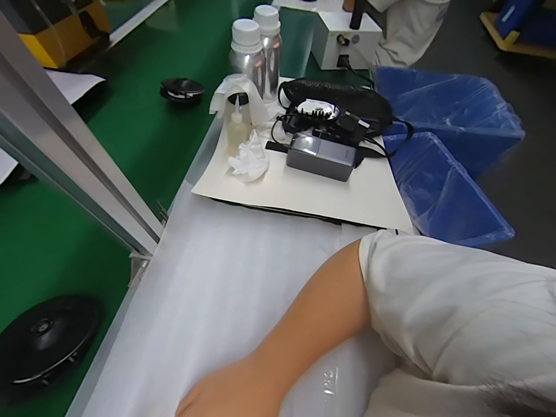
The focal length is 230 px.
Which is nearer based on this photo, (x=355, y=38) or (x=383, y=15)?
(x=355, y=38)

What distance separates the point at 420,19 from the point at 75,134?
1354mm

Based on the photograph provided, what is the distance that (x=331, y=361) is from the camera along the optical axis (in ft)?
0.962

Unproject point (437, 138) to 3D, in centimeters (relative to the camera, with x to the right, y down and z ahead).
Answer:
(54.2, -23.8, 79.6)

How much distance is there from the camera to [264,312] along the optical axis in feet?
1.044

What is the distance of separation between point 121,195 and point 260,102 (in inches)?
12.78

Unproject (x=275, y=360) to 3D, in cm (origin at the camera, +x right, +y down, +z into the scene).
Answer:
(-0.3, 17.7, 27.2)

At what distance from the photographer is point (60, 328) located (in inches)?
11.39

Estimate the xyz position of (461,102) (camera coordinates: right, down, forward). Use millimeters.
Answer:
(824, -477, 1049)

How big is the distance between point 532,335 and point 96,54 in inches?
40.22

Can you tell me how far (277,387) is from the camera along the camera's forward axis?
25.9 cm

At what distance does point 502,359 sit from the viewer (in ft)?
0.448

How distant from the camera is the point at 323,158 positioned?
456 millimetres

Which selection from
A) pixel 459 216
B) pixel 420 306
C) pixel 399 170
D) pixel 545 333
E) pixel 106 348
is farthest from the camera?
pixel 399 170

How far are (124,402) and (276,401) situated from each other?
0.172m

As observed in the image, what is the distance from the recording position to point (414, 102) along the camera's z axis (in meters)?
1.123

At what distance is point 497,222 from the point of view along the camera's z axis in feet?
2.124

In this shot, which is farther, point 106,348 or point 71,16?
point 71,16

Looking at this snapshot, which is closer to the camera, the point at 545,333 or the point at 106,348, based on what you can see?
the point at 545,333

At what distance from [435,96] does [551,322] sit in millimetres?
1264

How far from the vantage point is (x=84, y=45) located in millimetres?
644

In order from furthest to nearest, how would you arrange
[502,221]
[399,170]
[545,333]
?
[399,170] → [502,221] → [545,333]

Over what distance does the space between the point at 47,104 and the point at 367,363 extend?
397mm
